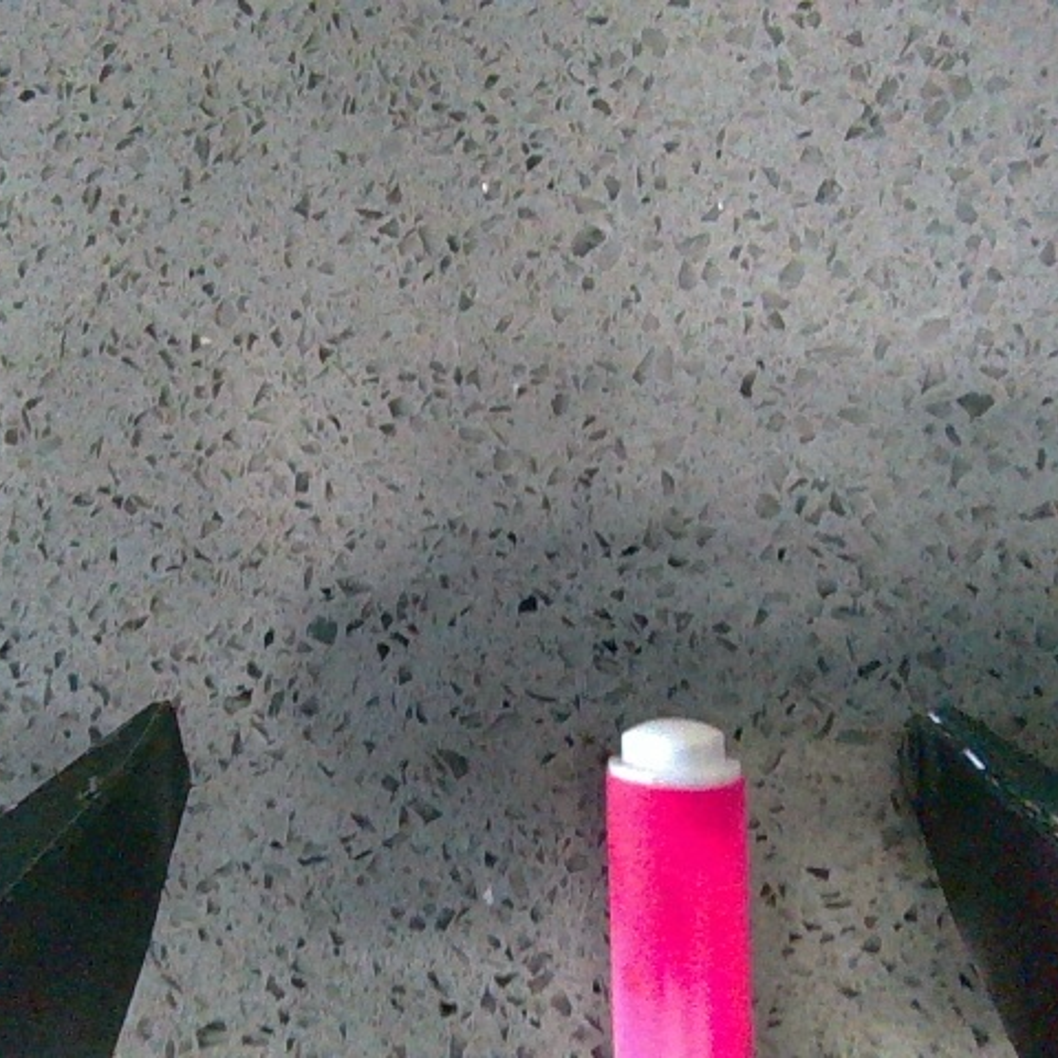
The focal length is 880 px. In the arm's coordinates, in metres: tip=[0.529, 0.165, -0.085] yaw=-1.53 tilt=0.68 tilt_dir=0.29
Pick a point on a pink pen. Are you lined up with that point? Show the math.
Pink pen: pixel (679, 904)
Going straight down, the gripper lands at: (533, 734)
Offset right in the picture ~ 0.016 m
Offset up in the picture ~ -0.016 m
Picture right, in the arm's axes = (cos(yaw), sin(yaw)) = (cos(-1.53), sin(-1.53)) = (0.041, -0.999)
Picture up, in the arm's axes = (-sin(yaw), cos(yaw)) = (0.999, 0.041)
Move = offset right * picture right + offset up * picture up = 0.016 * (0.041, -0.999) + (-0.016) * (0.999, 0.041) = (-0.015, -0.017) m
Target = tip + move = (0.529, 0.165) + (-0.015, -0.017) = (0.514, 0.148) m
Length of the move = sqrt((-0.015)**2 + (-0.017)**2) = 0.023 m
Lined up (within 0.02 m)? 0.023 >= 0.02, so no
